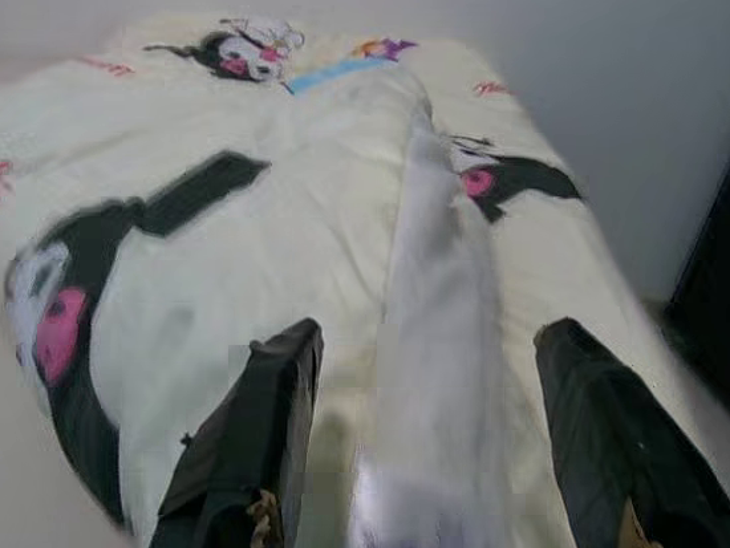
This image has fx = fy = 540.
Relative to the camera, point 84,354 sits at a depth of 9 in.
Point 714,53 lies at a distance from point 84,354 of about 41 in.
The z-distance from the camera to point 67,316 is 10 in.
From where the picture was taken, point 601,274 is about 14 in away.
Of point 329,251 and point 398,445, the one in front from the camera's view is point 398,445.
